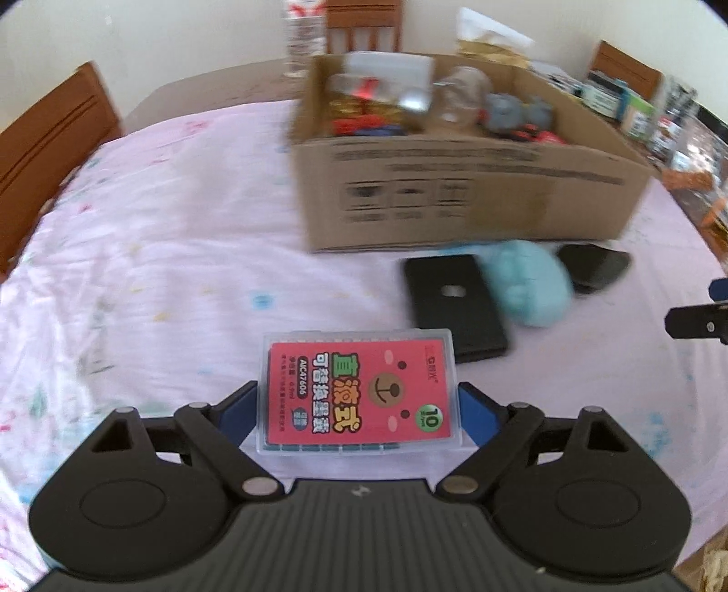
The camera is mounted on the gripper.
Q1. Say the depth of the black wallet located at (x=456, y=305).
(A) 17.5 centimetres
(B) 4.8 centimetres
(C) 33.5 centimetres
(D) 9.1 centimetres
A1. A

Q2. Which object has the greater depth, the light blue oval case located at (x=528, y=286) or the red bear label located at (x=360, y=392)?
(A) the red bear label
(B) the light blue oval case
A2. B

Q3. What depth would a depth sensor at the camera report for the cardboard box located at (x=477, y=201)?
(A) 18.0 centimetres
(B) 38.5 centimetres
A3. A

Q4. Need the closer of the spot at pixel (x=432, y=395) and the spot at pixel (x=483, y=57) to the camera.
(A) the spot at pixel (x=483, y=57)
(B) the spot at pixel (x=432, y=395)
A4. B

Q5. dist the black wallet located at (x=456, y=305) to the spot at pixel (x=489, y=29)?
(A) 76.9 centimetres
(B) 51.7 centimetres
A5. B

